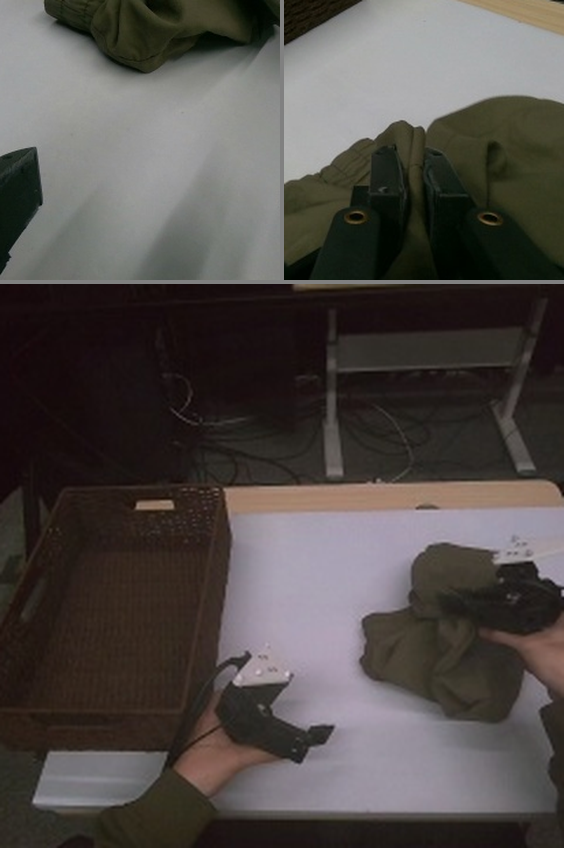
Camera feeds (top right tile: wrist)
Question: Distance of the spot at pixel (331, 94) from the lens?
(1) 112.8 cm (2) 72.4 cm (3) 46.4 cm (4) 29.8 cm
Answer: 4

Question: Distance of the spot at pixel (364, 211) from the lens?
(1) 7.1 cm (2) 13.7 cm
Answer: 1

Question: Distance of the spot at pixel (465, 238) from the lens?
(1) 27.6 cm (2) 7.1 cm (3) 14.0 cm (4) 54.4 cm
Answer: 2

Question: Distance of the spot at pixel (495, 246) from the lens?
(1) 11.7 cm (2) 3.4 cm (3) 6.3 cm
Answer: 3

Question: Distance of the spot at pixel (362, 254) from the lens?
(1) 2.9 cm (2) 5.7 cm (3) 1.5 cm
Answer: 2

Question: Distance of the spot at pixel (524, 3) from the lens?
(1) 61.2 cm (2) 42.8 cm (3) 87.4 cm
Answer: 2

